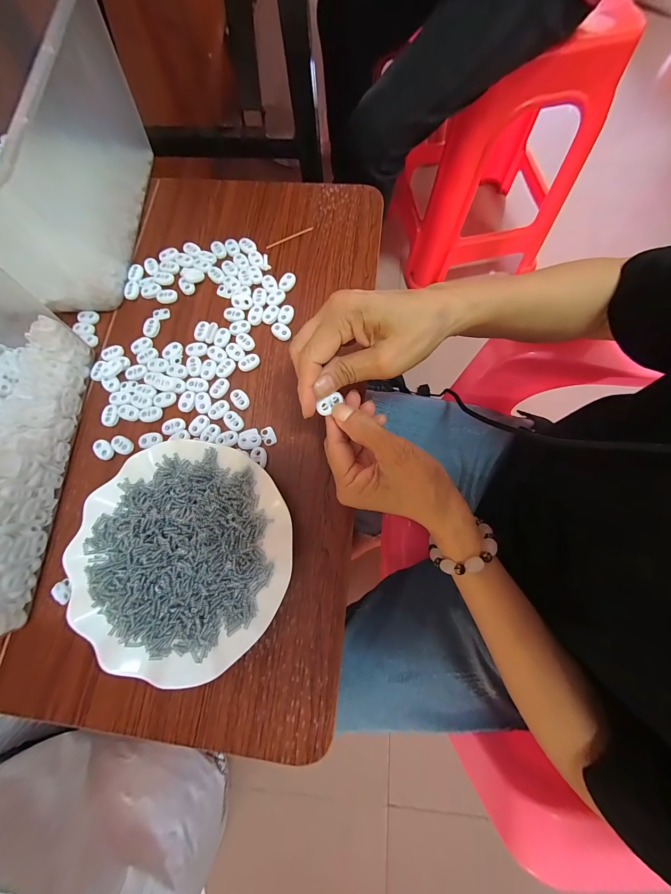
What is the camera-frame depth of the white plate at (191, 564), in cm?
26.6
